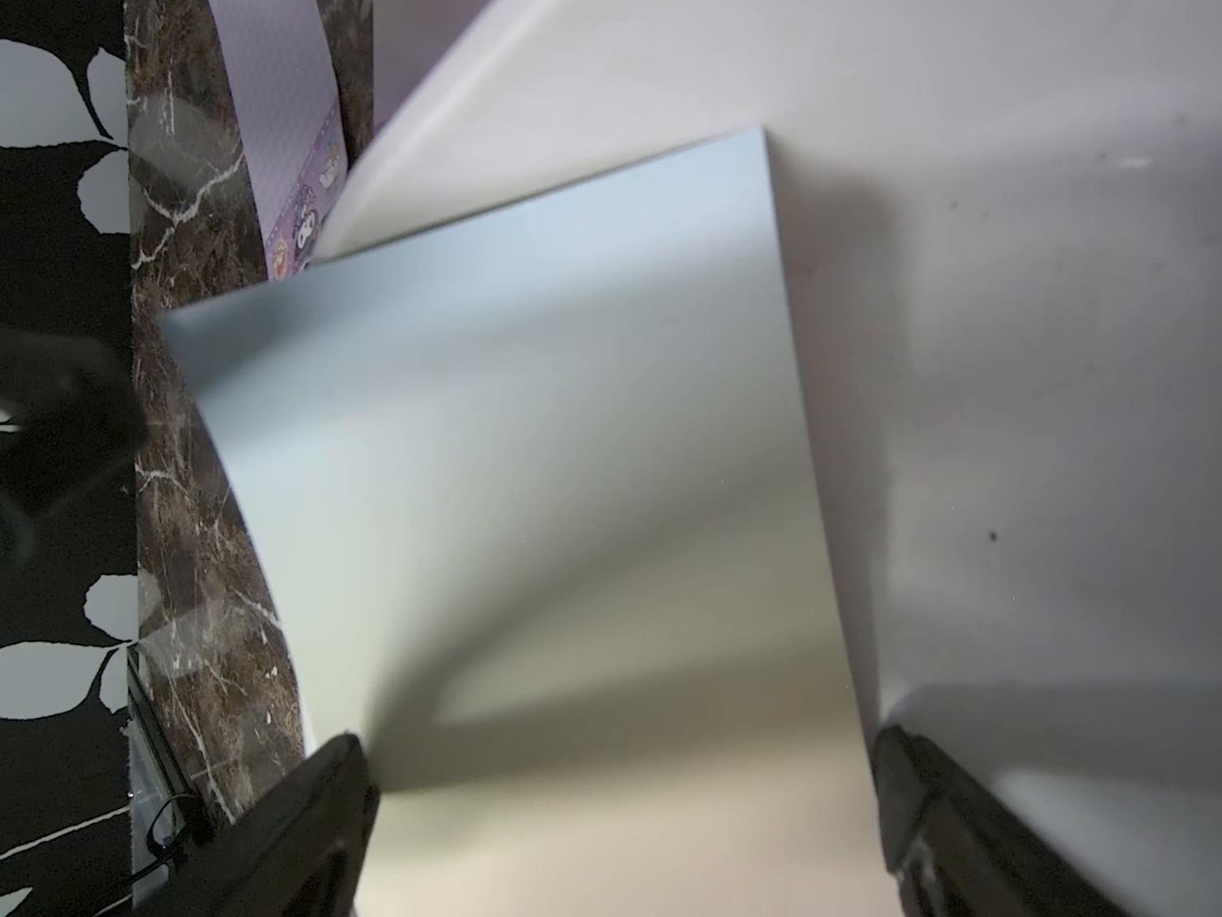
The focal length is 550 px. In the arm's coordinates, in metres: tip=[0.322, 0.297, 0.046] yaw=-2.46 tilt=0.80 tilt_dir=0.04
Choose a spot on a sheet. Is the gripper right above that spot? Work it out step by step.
Sheet: at (502, 413)
Going straight down, the gripper lands at: (712, 693)
Error right in the picture ≈ -0.005 m
Error up in the picture ≈ 0.056 m
Picture right, in the arm's axes = (cos(yaw), sin(yaw)) = (cos(-2.46), sin(-2.46)) = (-0.777, -0.630)
Picture up, in the arm's axes = (-sin(yaw), cos(yaw)) = (0.630, -0.777)
Move = error right × picture right + error up × picture up = -0.005 × (-0.777, -0.630) + 0.056 × (0.630, -0.777) = (0.039, -0.040) m
Goal = tip + move = (0.322, 0.297) + (0.039, -0.040) = (0.361, 0.257) m
Length of the move = √(0.039² + (-0.040)²) = 0.056 m
Lined up (within 0.02 m)? 0.056 ≥ 0.02, so no
